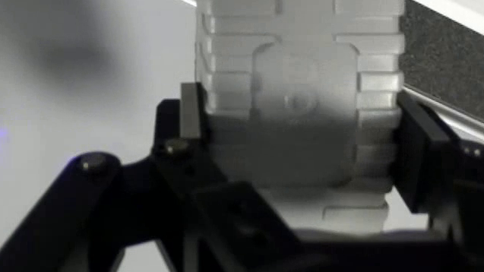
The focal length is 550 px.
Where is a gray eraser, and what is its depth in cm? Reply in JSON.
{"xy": [304, 8], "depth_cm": 14.5}
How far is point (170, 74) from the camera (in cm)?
48.6
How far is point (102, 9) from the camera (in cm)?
47.9
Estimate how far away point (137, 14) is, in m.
0.49
